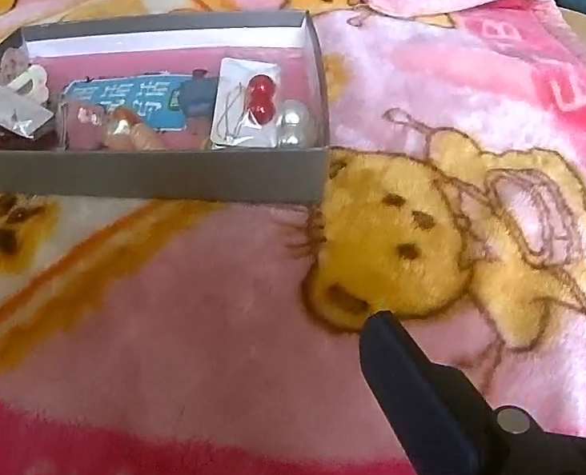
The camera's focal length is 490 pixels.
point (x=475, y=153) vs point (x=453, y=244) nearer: point (x=453, y=244)
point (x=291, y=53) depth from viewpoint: 17.3 inches
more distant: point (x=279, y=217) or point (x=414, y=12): point (x=414, y=12)
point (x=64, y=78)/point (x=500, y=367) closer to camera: point (x=500, y=367)
